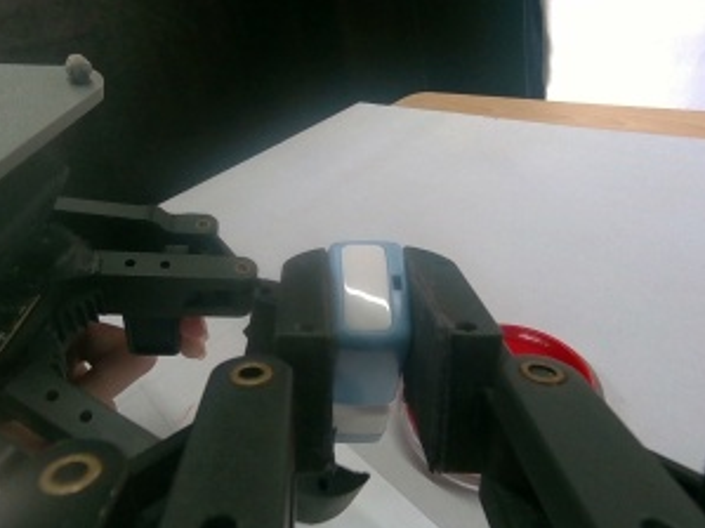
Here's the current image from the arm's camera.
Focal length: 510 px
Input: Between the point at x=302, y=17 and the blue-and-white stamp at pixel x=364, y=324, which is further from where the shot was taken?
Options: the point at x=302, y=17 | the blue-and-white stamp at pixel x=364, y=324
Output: the point at x=302, y=17
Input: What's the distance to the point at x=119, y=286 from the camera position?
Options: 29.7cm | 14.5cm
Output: 14.5cm
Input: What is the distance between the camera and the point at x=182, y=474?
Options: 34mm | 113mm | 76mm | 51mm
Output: 51mm
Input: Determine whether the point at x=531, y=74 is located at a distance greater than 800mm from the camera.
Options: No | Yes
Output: Yes
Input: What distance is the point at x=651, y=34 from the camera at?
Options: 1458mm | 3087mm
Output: 1458mm
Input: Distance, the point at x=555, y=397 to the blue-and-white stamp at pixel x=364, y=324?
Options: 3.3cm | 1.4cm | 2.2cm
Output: 3.3cm
